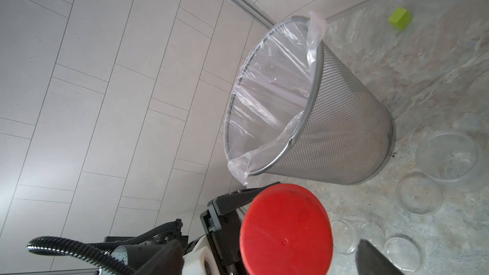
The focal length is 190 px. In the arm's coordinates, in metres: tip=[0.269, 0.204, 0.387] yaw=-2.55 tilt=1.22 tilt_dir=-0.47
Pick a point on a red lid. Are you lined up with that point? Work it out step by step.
Red lid: pixel (286, 242)
Going straight down, the gripper lands at: (460, 253)
Error right in the picture ≈ -0.003 m
Error up in the picture ≈ 0.003 m
Picture right, in the arm's axes = (cos(yaw), sin(yaw)) = (cos(-2.55), sin(-2.55)) = (-0.830, -0.558)
Picture up, in the arm's axes = (-sin(yaw), cos(yaw)) = (0.558, -0.830)
Move = error right × picture right + error up × picture up = -0.003 × (-0.830, -0.558) + 0.003 × (0.558, -0.830) = (0.004, -0.001) m
Goal = tip + move = (0.269, 0.204) + (0.004, -0.001) = (0.273, 0.203) m
Distance to move = √(0.004² + (-0.001)²) = 0.004 m
Lined up (within 0.02 m)? 0.004 < 0.02, so yes
